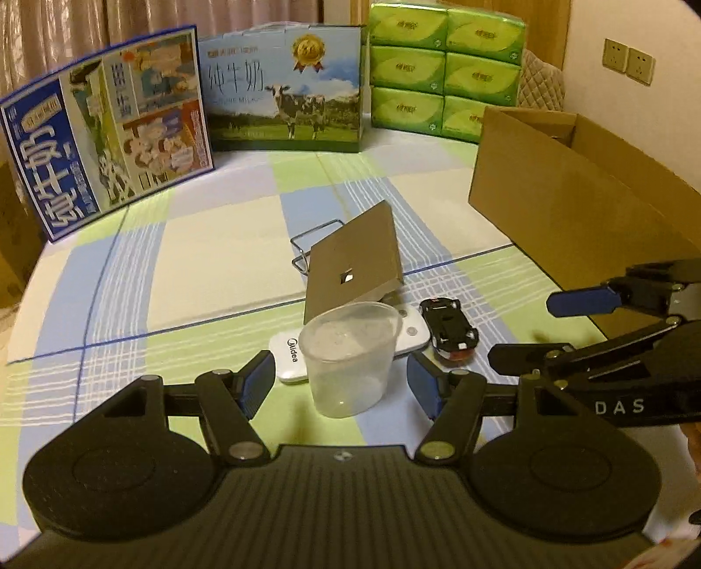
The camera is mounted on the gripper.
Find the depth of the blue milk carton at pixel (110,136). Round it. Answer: 0.31 m.
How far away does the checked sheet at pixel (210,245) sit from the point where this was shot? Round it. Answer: 0.32 m.
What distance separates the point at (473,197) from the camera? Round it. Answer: 0.36 m.
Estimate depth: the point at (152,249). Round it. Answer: 0.32 m.
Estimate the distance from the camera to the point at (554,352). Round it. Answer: 0.14 m.
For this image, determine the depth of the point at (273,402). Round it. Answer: 0.20 m.
